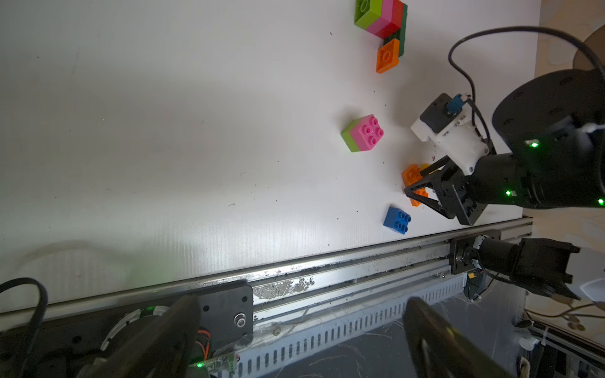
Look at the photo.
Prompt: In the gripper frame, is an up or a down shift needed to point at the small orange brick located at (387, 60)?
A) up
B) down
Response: A) up

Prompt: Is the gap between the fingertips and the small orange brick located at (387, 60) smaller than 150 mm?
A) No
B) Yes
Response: A) No

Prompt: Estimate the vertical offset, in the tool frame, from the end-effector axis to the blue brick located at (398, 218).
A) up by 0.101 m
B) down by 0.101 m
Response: B) down by 0.101 m

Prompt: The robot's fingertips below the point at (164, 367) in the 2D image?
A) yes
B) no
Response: B) no

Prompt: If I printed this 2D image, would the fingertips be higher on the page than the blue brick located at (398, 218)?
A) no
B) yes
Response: A) no

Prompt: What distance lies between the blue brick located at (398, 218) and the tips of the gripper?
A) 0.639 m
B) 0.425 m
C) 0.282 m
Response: C) 0.282 m

